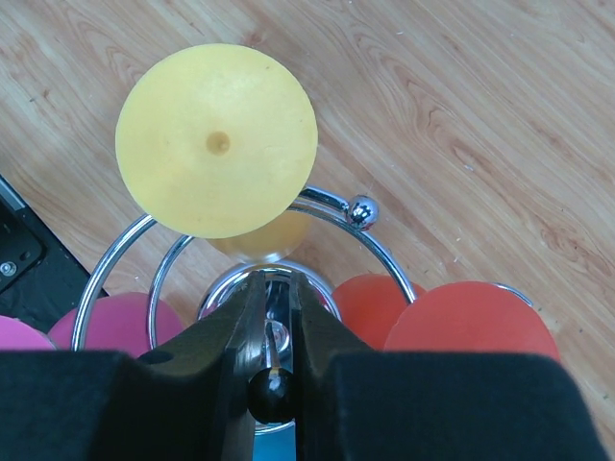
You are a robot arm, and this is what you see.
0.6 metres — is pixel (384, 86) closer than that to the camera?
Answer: yes
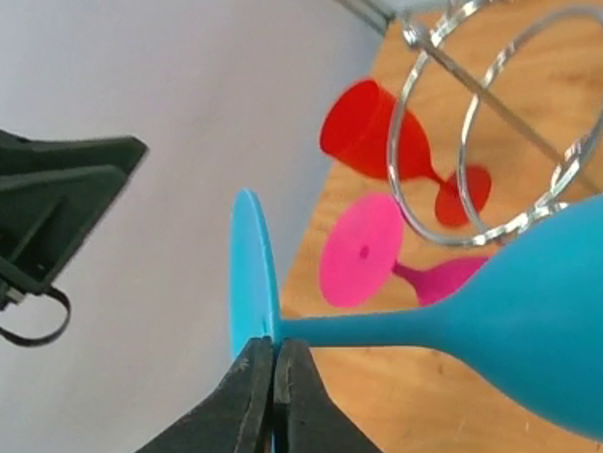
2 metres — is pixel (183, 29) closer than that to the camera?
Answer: yes
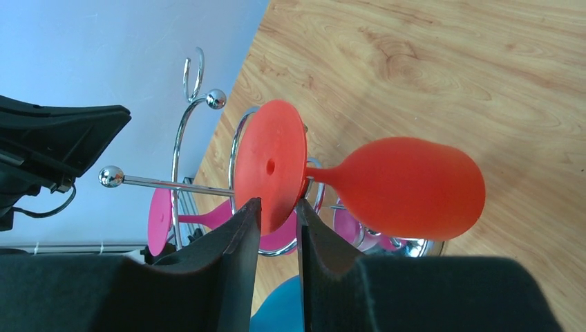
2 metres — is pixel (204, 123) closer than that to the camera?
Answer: yes
